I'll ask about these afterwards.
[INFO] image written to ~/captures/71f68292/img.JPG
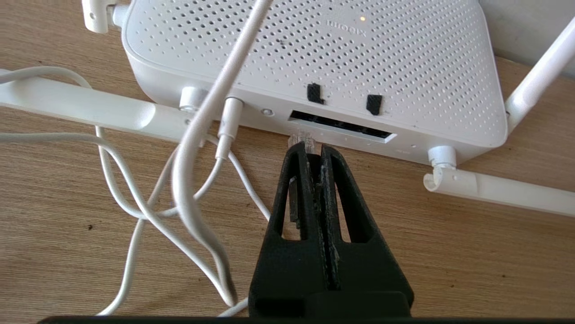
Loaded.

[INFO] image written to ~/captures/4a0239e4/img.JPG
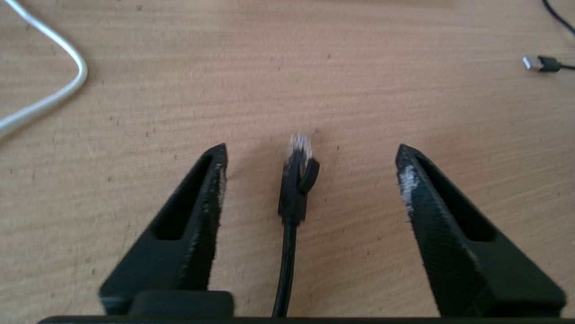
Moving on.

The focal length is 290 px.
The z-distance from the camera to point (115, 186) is 129 mm.
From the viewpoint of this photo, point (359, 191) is 169 mm away.
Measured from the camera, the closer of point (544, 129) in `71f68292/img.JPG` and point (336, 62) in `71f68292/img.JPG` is point (336, 62) in `71f68292/img.JPG`.
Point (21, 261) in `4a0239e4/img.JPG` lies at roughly 110 mm from the camera.
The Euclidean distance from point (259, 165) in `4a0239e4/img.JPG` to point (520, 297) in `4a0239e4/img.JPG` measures 117 mm.
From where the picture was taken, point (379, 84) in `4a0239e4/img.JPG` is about 203 mm away.
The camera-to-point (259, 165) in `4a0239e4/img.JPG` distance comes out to 154 mm.
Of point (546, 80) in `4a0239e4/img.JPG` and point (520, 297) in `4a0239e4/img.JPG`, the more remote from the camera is point (546, 80) in `4a0239e4/img.JPG`.
